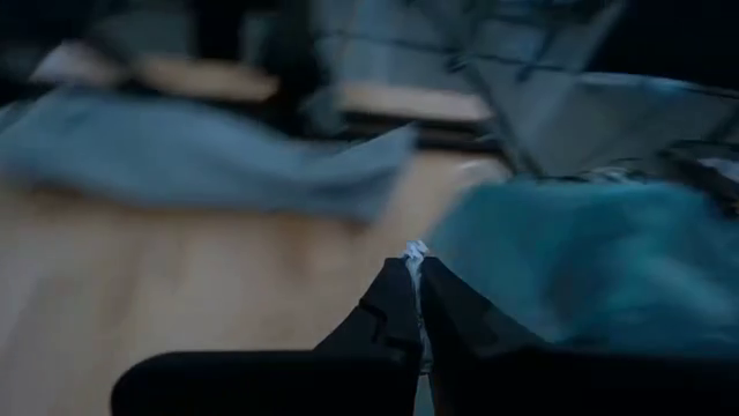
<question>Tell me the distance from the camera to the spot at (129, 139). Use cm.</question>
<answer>39.4 centimetres</answer>
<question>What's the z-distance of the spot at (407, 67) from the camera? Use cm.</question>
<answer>239.9 centimetres</answer>
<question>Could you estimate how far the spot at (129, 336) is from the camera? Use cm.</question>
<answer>33.7 centimetres</answer>
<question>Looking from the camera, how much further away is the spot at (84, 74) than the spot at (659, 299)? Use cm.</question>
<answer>25.9 centimetres</answer>
